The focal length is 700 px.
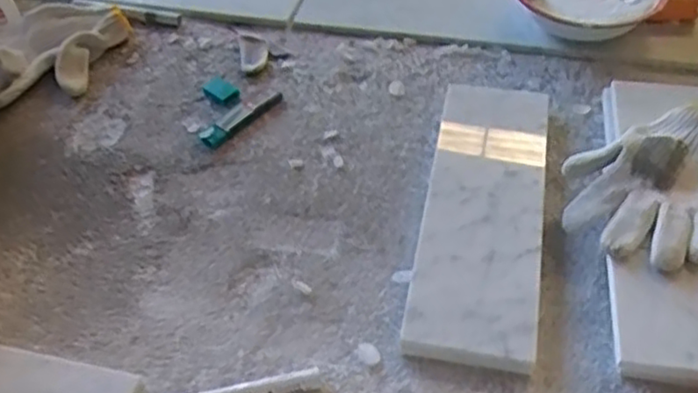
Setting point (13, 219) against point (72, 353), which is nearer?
point (72, 353)

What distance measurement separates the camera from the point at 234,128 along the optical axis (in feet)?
2.311

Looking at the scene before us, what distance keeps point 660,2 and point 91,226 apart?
0.607 metres

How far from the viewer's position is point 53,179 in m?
0.680

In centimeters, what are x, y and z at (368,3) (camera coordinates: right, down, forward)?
(2.3, -22.6, 81.8)

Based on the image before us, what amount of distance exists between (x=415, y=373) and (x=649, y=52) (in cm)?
44.5

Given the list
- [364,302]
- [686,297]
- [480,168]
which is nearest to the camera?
[686,297]

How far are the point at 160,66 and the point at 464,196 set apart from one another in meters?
0.378

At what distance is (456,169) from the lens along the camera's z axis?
25.06 inches

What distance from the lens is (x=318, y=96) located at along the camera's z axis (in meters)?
0.734

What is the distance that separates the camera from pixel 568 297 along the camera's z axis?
0.566m

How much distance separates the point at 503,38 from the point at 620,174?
0.870ft

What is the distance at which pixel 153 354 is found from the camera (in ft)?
1.816

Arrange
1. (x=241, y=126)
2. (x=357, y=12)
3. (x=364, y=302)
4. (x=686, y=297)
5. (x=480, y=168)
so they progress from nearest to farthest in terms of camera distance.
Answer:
(x=686, y=297)
(x=364, y=302)
(x=480, y=168)
(x=241, y=126)
(x=357, y=12)

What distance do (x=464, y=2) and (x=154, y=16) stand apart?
0.360 m

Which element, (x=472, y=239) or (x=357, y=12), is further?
(x=357, y=12)

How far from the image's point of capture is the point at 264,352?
55.1cm

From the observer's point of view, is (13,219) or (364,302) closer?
(364,302)

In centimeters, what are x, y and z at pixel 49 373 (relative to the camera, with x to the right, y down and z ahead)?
(-22.9, 13.5, 53.7)

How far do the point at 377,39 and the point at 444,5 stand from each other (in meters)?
0.103

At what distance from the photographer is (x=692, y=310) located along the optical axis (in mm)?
505

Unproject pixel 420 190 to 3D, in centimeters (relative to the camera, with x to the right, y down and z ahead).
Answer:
(6.5, -0.5, 63.9)

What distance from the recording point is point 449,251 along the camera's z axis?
58.0cm
